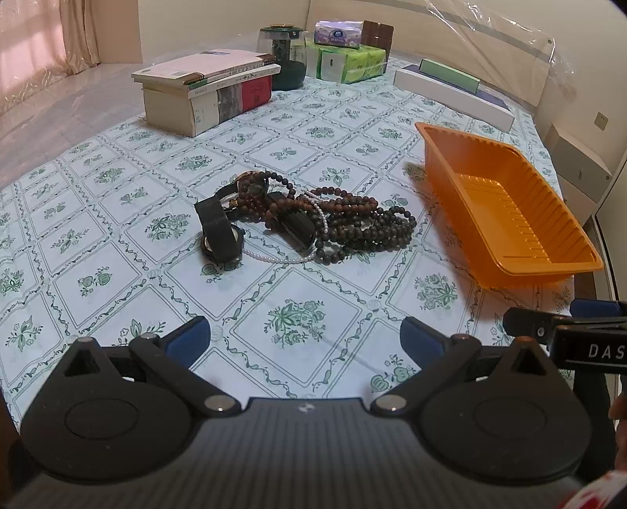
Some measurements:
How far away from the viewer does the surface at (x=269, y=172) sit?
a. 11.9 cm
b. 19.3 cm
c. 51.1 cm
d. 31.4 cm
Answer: d
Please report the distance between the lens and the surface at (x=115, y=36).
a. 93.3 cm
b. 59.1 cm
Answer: a
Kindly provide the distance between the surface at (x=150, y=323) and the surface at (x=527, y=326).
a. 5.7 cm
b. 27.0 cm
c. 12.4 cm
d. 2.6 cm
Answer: b
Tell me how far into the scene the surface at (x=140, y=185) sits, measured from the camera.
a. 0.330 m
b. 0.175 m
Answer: a
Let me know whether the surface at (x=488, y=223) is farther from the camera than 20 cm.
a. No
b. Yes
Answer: b
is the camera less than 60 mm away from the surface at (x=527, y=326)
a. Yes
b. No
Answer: b
